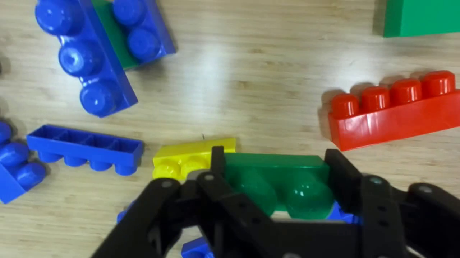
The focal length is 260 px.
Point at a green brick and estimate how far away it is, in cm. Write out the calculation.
Pixel: (276, 168)
Endpoints: (279, 211), (280, 154)
Size in the image = √((280 - 279)² + (211 - 154)²) = 57 px
Actual size ≈ 3.2 cm
Distance = focal length × actual size / size in the image = 260 × 3.2 / 57 = 14.6 cm
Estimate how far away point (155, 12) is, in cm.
26.4
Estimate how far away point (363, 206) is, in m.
0.10
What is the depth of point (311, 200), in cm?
13.6
